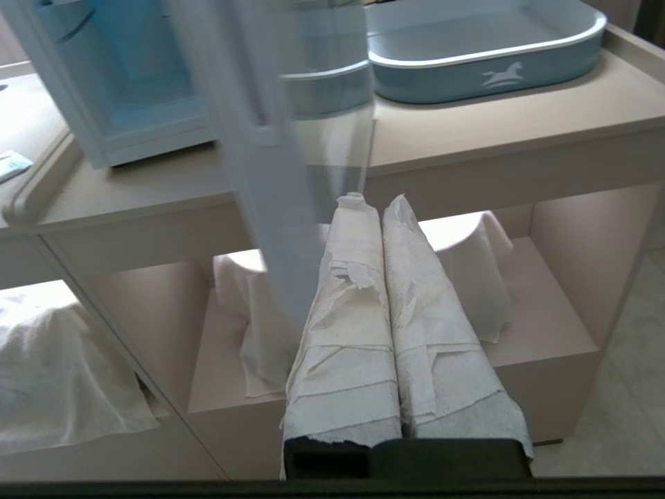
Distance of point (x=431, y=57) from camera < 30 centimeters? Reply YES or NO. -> NO.
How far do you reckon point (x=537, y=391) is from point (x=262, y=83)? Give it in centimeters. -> I'd say 92.7 centimeters.
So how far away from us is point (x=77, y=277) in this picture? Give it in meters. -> Maybe 0.636 meters.
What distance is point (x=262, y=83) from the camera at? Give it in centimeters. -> It's roughly 22.2 centimeters from the lens.
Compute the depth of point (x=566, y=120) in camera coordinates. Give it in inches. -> Somewhere near 21.4 inches.
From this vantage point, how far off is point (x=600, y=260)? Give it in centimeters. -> Around 79.1 centimeters.
